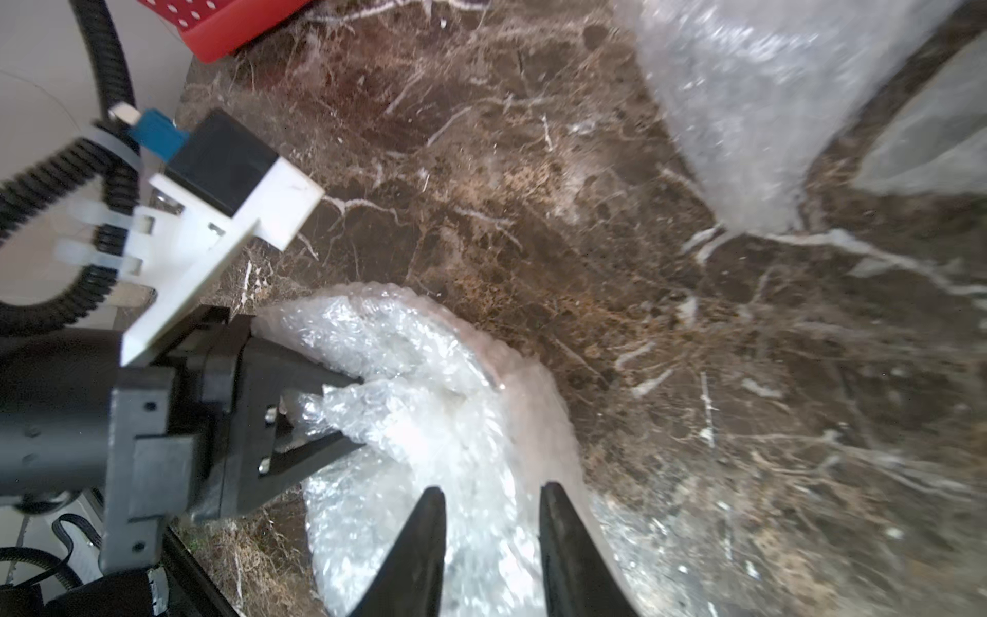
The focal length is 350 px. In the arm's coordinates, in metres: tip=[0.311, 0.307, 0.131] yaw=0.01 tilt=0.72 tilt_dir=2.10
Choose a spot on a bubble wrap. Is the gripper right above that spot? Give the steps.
Bubble wrap: at (454, 412)
Where the gripper would land: (524, 475)
Error right in the image ≈ -0.034 m
Error up in the image ≈ 0.016 m
Image right, in the arm's axes = (cos(yaw), sin(yaw)) = (cos(0.01), sin(0.01)) = (1.000, 0.010)
Image up, in the arm's axes = (-sin(yaw), cos(yaw)) = (-0.010, 1.000)
Move = error right × image right + error up × image up = -0.034 × (1.000, 0.010) + 0.016 × (-0.010, 1.000) = (-0.034, 0.016) m
Target = tip + move = (0.311, 0.307) + (-0.034, 0.016) = (0.277, 0.323) m
Distance to move = √((-0.034)² + 0.016²) = 0.038 m
Lined up (within 0.02 m)? 0.038 ≥ 0.02, so no
